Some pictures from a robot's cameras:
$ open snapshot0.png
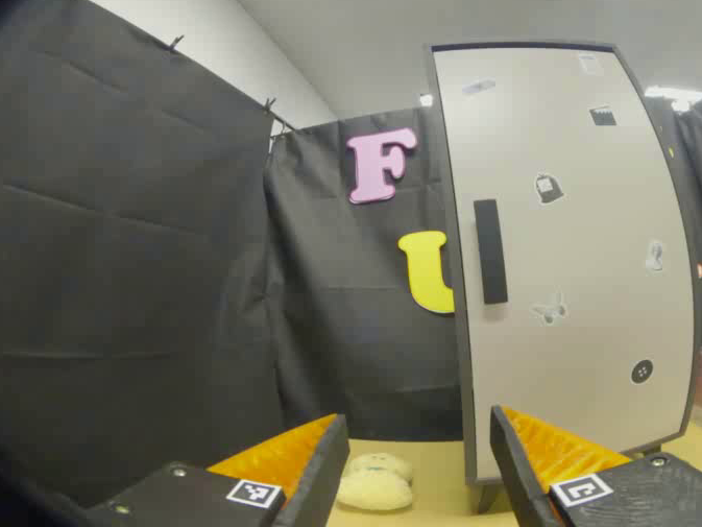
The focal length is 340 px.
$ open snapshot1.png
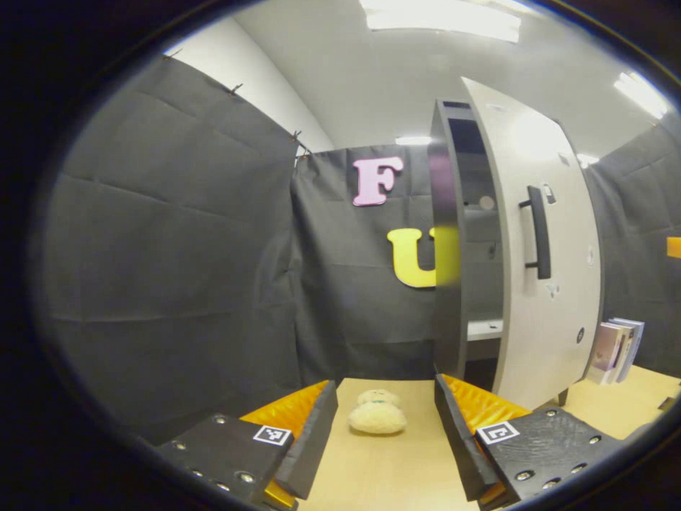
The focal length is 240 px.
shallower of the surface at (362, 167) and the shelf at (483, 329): the shelf at (483, 329)
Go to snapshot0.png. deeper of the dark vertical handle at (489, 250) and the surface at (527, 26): the surface at (527, 26)
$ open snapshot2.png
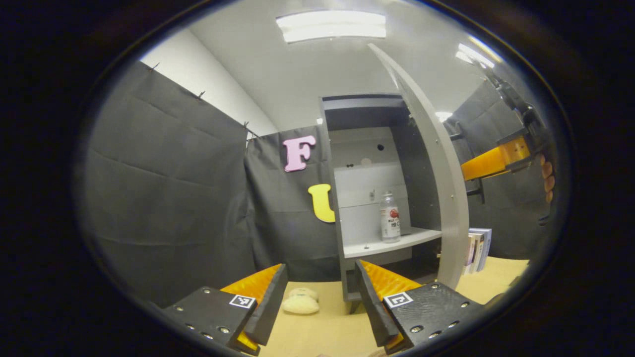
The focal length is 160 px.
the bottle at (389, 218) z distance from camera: 50.1 centimeters
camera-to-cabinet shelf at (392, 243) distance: 48.3 centimeters
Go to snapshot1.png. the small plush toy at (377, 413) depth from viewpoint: 44.9 centimeters
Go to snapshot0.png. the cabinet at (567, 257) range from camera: 39.1 centimeters
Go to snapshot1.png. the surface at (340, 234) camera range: 120.2 centimeters
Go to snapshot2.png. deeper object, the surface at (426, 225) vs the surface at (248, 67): the surface at (248, 67)
